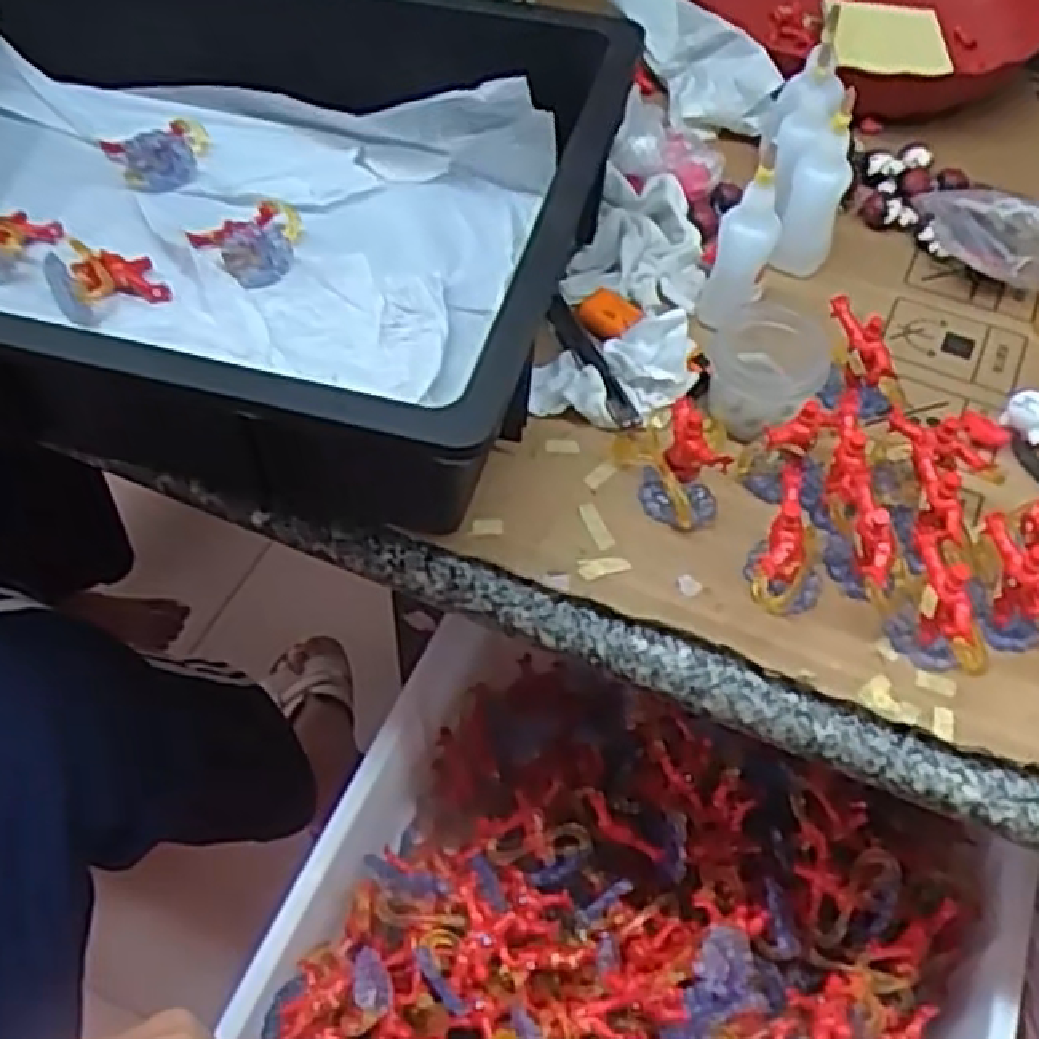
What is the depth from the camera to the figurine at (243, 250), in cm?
60.9
